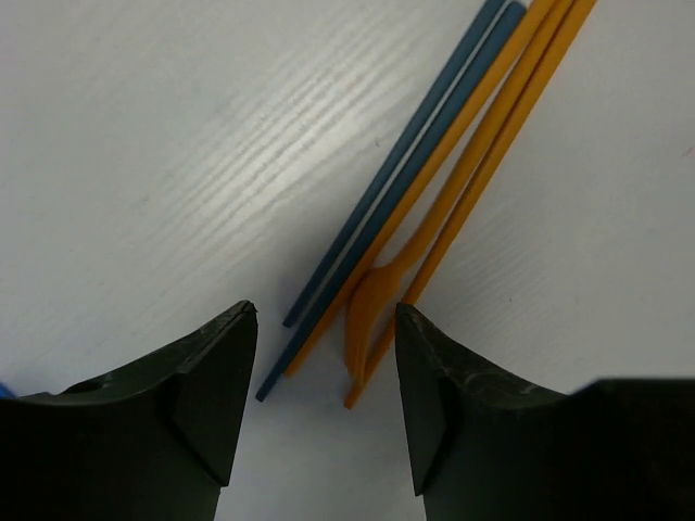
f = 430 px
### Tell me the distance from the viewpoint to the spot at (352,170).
16.9 centimetres

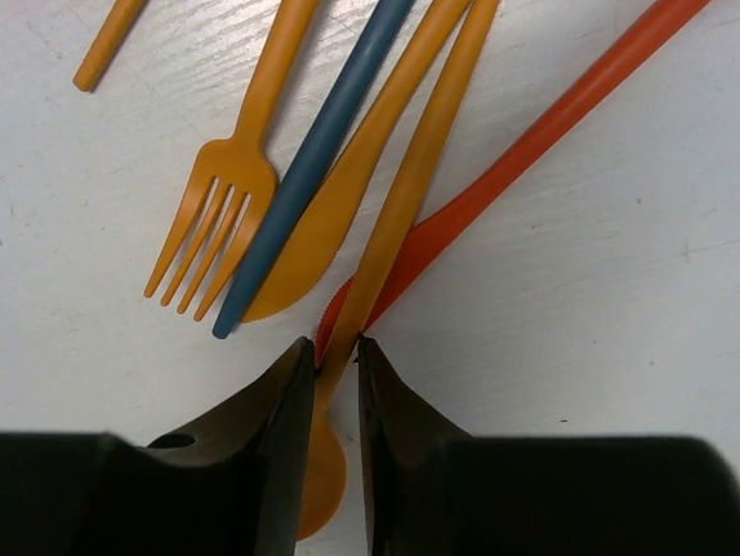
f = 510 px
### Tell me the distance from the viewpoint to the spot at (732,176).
12.9 centimetres

